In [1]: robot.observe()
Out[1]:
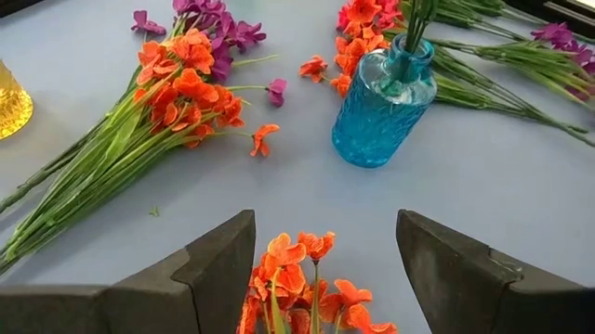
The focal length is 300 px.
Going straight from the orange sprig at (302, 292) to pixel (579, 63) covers 474 millimeters.
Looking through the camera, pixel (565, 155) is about 332 millimeters away.
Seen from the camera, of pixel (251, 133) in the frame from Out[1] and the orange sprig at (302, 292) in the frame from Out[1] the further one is pixel (251, 133) in the frame from Out[1].
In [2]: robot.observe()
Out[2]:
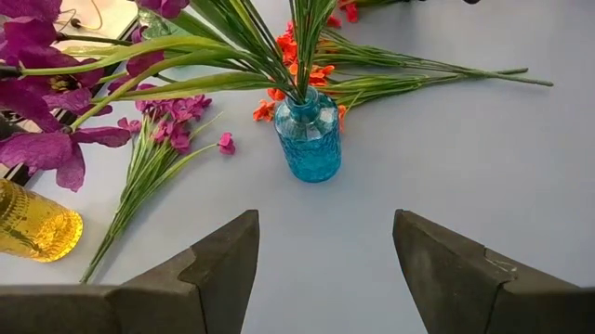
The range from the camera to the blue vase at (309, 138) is 275 millimeters.
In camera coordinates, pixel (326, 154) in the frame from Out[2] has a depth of 301 millimeters.
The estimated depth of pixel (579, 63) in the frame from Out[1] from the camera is 395 millimeters.
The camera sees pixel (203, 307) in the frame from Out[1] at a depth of 64 millimeters.
